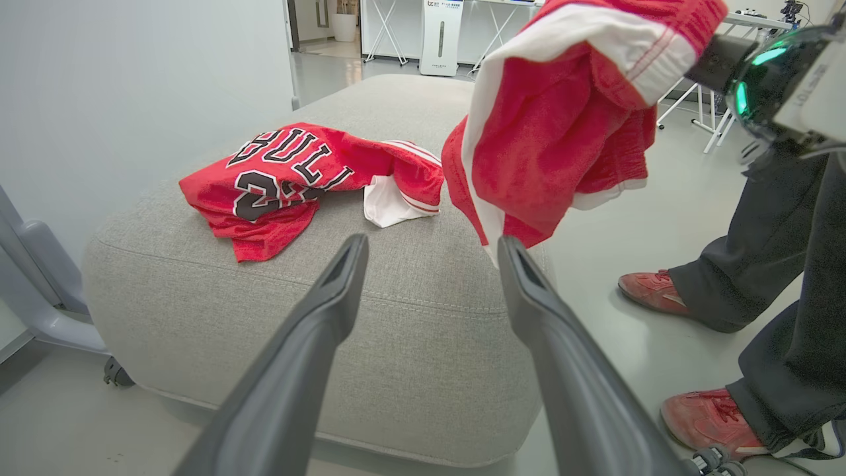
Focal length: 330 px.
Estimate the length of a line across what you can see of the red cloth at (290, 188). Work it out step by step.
True size: about 23.4 cm
Opposite edges: (200, 213), (427, 152)
Size in the image = sqrt((427 - 200)^2 + (213 - 152)^2) = 235 px
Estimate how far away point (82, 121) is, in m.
0.542
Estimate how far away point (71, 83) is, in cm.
51.4
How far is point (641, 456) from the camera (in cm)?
4.9
